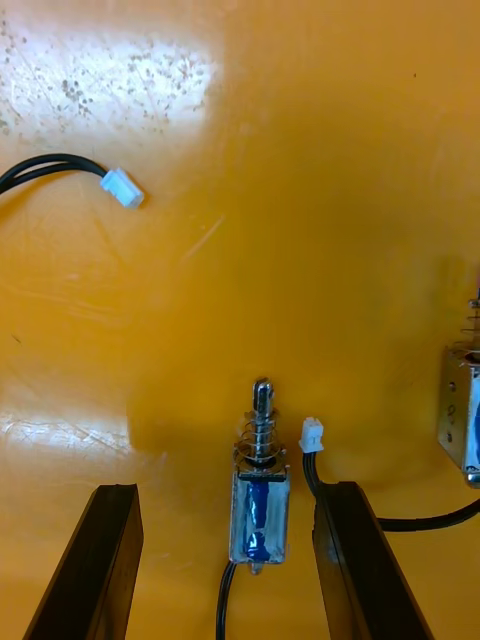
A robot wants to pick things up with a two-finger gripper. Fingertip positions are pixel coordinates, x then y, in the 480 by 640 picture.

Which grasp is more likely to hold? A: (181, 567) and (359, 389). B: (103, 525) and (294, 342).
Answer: A

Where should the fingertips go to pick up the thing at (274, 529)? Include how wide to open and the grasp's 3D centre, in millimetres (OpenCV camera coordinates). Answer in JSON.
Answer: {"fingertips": [[193, 464], [324, 466]], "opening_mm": 38, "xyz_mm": [8, 45, 114]}

